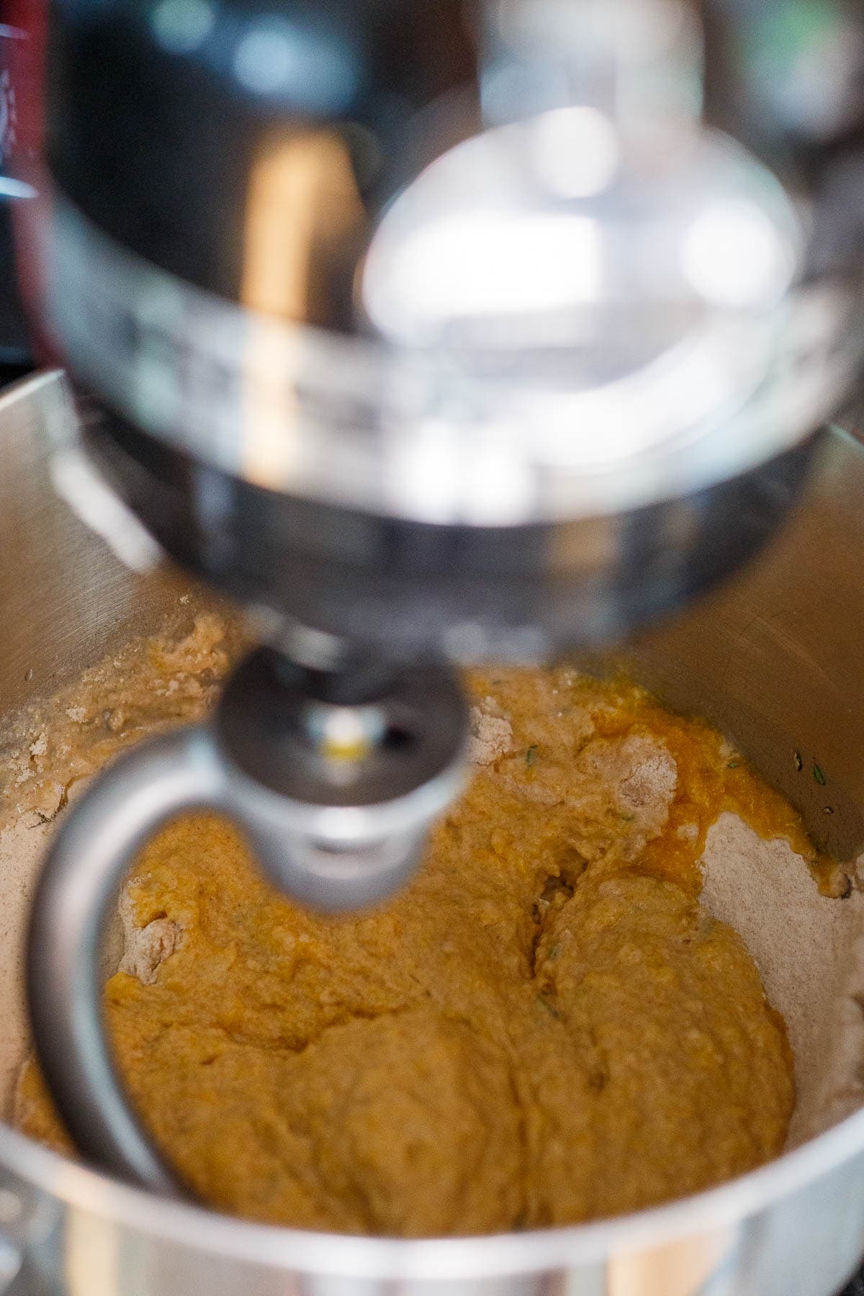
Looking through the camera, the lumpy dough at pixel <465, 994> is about 46.2 cm away.
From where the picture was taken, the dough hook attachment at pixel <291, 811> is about 32.2 cm away.
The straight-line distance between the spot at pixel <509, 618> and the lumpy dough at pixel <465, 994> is 19.0 cm.
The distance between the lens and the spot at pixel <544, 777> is 52.2 cm.
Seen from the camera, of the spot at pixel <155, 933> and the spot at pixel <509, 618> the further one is the spot at pixel <155, 933>.
